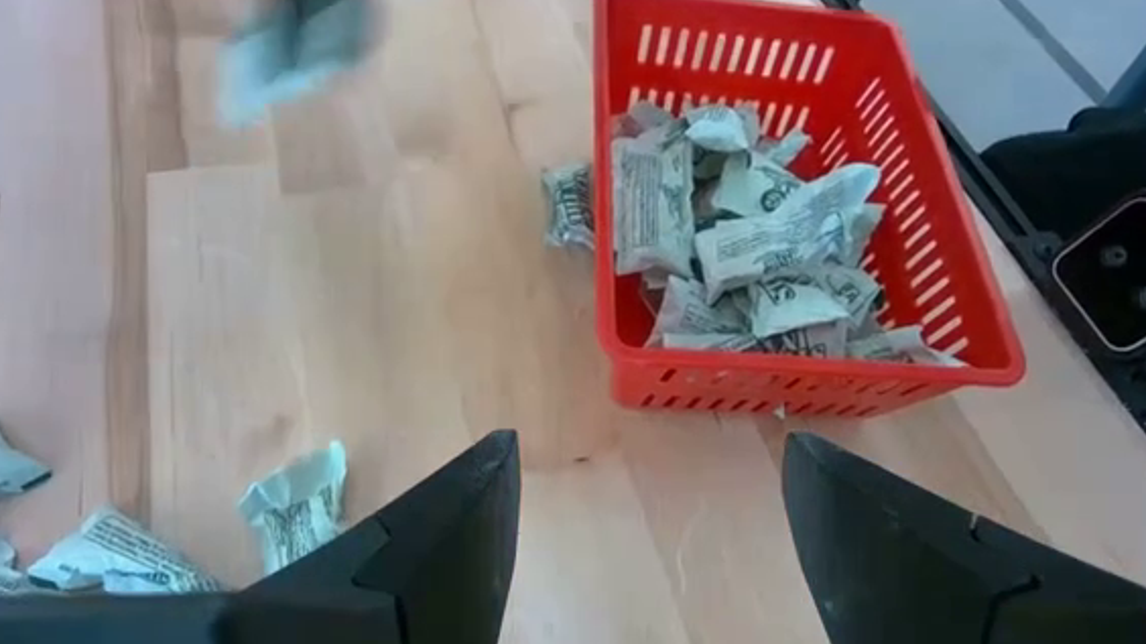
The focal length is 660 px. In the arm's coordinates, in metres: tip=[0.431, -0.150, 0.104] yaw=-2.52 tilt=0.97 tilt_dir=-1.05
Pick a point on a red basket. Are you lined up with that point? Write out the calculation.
Red basket: pixel (691, 47)
Going straight down, the gripper lands at: (586, 598)
Gap right in the image ≈ 0.030 m
Gap up in the image ≈ 0.180 m
Image right, in the arm's axes = (cos(yaw), sin(yaw)) = (cos(-2.52), sin(-2.52)) = (-0.813, -0.582)
Image up, in the arm's axes = (-sin(yaw), cos(yaw)) = (0.582, -0.813)
Move = gap right × image right + gap up × image up = 0.030 × (-0.813, -0.582) + 0.180 × (0.582, -0.813) = (0.080, -0.164) m
Goal = tip + move = (0.431, -0.150) + (0.080, -0.164) = (0.511, -0.314) m
Length of the move = √(0.080² + (-0.164)²) = 0.182 m
Lined up (within 0.02 m)? 0.182 ≥ 0.02, so no
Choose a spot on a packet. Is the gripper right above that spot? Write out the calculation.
Packet: pixel (289, 504)
Going straight down, the gripper lands at: (586, 598)
Gap right in the image ≈ -0.083 m
Gap up in the image ≈ 0.019 m
Image right, in the arm's axes = (cos(yaw), sin(yaw)) = (cos(-2.52), sin(-2.52)) = (-0.813, -0.582)
Image up, in the arm's axes = (-sin(yaw), cos(yaw)) = (0.582, -0.813)
Move = gap right × image right + gap up × image up = -0.083 × (-0.813, -0.582) + 0.019 × (0.582, -0.813) = (0.079, 0.033) m
Goal = tip + move = (0.431, -0.150) + (0.079, 0.033) = (0.510, -0.117) m
Length of the move = √(0.079² + 0.033²) = 0.086 m
Lined up (within 0.02 m)? 0.086 ≥ 0.02, so no
